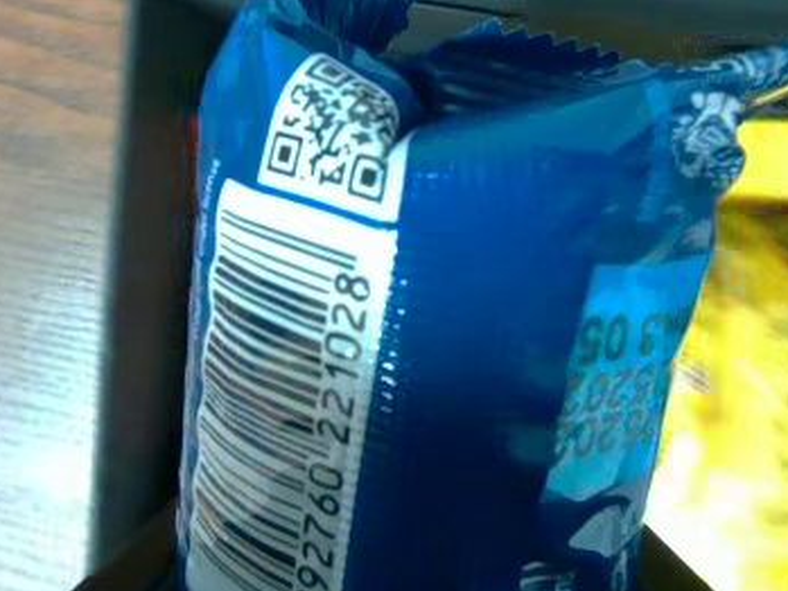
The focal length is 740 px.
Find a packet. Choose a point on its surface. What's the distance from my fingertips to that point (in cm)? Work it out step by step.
Where the fingertips would meet: at (381, 519), depth: about 9.5 cm
Packet: at (461, 190), depth: about 5.4 cm
Ahead = object depth - fingertip depth = 5.4 - 9.5 = -4.1 cm
Right of the fingertips: about 0.6 cm
Down from the fingertips: about -3.9 cm
Total distance = sqrt(ahead^2 + right^2 + down^2) = sqrt((-4.1)^2 + 0.6^2 + (-3.9)^2) = 5.7 cm
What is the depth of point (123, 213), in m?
0.159
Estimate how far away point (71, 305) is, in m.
0.237
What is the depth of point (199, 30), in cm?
17.6
